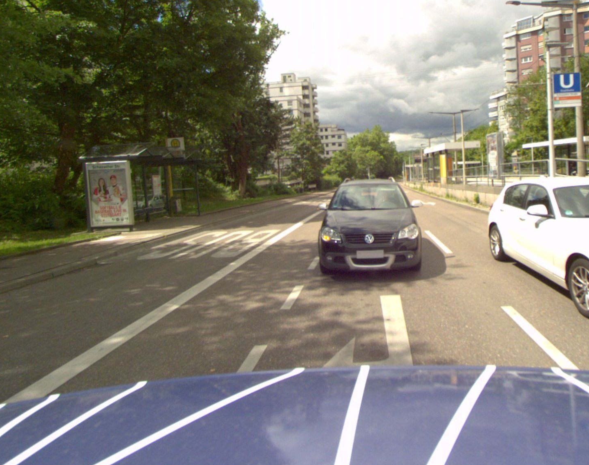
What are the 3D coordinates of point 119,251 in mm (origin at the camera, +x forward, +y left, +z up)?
(9907, 3936, -352)

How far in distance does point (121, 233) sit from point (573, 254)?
13.2m

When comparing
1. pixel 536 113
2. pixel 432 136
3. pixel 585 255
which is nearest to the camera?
pixel 585 255

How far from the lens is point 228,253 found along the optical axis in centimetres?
940

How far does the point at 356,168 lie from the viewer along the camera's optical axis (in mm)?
76070

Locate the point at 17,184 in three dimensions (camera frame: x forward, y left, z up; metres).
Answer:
(18.96, 11.82, 2.29)

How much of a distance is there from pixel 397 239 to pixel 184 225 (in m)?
10.8

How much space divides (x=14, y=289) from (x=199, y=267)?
2710 mm

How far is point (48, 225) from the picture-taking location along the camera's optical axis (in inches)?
597

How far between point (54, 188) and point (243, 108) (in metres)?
14.0

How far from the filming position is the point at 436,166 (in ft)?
94.1

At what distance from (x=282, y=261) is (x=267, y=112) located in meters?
24.3

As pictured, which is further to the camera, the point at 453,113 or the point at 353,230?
the point at 453,113

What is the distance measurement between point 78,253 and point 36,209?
265 inches

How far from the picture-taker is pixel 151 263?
884cm

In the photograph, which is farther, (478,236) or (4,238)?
(4,238)

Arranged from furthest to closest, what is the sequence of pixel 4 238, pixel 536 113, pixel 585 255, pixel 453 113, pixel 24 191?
pixel 536 113 → pixel 453 113 → pixel 24 191 → pixel 4 238 → pixel 585 255

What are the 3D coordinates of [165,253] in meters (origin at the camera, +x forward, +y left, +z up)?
(10.10, 3.00, -0.43)

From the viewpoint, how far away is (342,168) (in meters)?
69.6

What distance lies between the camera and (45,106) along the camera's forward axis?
44.5ft

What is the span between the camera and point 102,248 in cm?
1056

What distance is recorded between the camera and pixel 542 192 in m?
4.69

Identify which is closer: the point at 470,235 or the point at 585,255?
the point at 585,255
